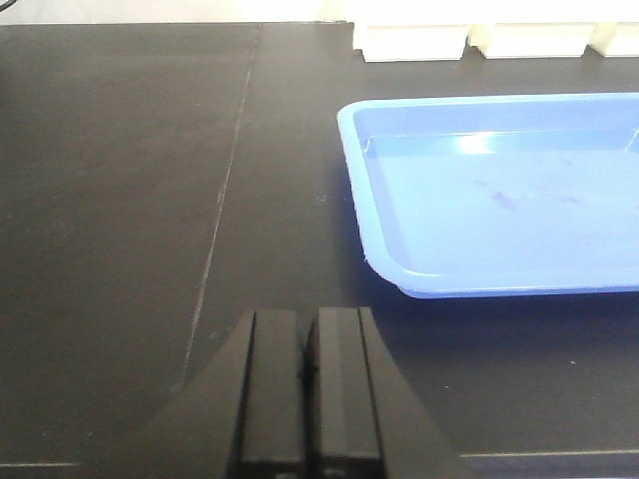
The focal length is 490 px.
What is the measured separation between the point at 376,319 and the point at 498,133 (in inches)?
10.59

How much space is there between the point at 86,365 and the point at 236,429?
241 mm

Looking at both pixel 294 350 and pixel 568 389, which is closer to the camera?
pixel 294 350

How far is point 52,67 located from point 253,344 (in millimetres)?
678

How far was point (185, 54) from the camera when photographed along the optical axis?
2.269ft

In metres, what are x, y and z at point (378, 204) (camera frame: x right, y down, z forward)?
(0.057, -0.011, 0.394)

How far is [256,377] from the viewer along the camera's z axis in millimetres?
89

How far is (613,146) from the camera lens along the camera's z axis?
1.483 ft

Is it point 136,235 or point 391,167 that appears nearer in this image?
point 136,235

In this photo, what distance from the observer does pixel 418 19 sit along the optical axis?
61.8 centimetres

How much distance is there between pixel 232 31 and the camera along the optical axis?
0.77 meters

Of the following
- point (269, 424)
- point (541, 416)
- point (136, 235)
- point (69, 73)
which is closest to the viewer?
point (269, 424)

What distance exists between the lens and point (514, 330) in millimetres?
294

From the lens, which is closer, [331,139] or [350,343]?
[350,343]

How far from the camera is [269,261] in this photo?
346 millimetres

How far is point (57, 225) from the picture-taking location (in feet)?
1.25

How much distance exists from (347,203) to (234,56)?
380mm

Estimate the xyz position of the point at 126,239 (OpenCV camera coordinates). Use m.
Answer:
(-0.135, 0.015, 0.368)

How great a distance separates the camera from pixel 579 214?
37.5cm

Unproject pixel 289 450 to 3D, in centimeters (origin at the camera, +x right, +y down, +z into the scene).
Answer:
(-0.3, 3.4, 7.3)

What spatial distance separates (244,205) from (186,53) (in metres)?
0.39

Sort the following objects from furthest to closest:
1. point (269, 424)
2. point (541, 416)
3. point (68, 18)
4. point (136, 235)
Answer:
1. point (68, 18)
2. point (136, 235)
3. point (541, 416)
4. point (269, 424)

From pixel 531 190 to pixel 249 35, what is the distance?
514 millimetres
